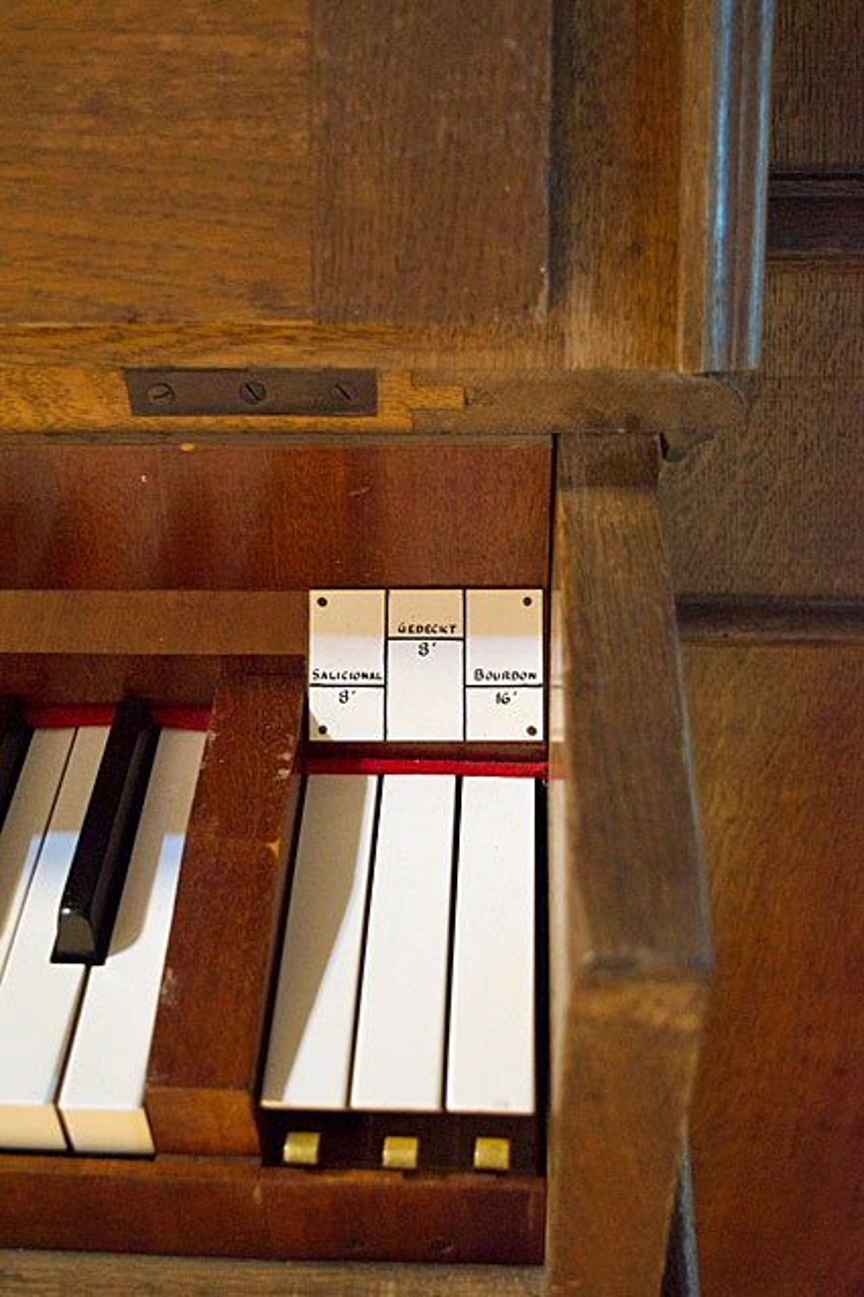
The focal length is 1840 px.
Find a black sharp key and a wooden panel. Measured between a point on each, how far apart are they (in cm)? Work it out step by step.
Black sharp key: at (106, 838), depth ~ 54.0 cm
Wooden panel: at (226, 923), depth ~ 51.0 cm
Gap across the image ~ 4.4 cm
Depth gap = 54.0 - 51.0 = 3.0 cm
Distance = sqrt(gap across the image**2 + depth gap**2) = sqrt(4.4**2 + 3.0**2) = 5.3 cm
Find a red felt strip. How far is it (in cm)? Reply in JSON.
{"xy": [423, 767], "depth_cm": 56.4}
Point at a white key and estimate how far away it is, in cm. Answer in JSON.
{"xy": [133, 966], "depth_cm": 52.3}
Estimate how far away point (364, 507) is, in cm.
54.0
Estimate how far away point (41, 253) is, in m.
0.466
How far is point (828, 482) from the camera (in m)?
0.579
